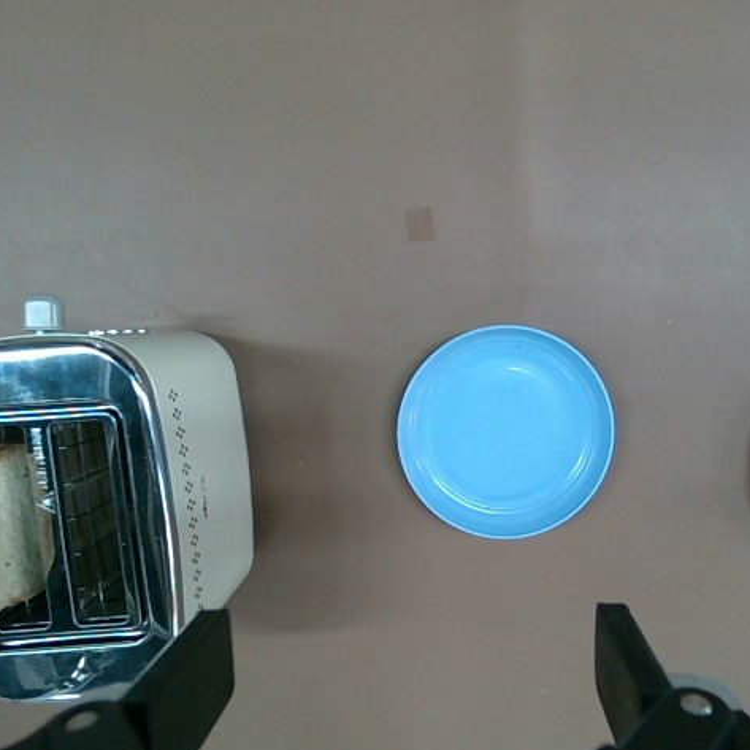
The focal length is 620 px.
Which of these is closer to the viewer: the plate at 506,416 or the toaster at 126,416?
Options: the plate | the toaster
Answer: the toaster
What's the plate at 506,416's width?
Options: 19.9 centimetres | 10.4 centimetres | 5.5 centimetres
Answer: 19.9 centimetres
